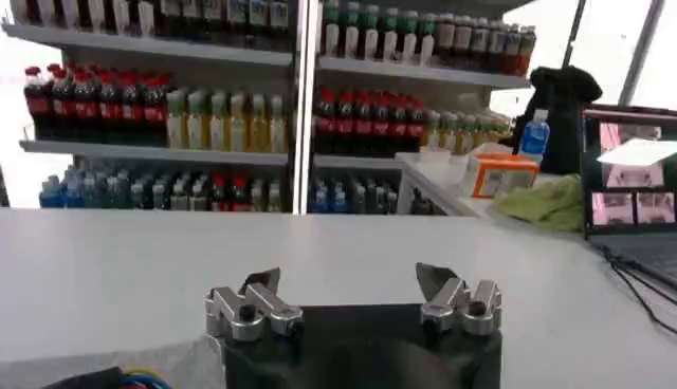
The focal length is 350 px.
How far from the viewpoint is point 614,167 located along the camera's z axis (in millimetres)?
670

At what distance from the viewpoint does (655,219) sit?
0.678 metres

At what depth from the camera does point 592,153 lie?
2.189 ft

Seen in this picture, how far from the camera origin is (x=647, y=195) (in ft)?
2.218

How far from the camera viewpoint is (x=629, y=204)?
0.675 metres

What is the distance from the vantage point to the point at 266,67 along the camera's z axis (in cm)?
128.5

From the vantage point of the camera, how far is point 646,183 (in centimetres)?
67.5

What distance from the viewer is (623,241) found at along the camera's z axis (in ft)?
2.208
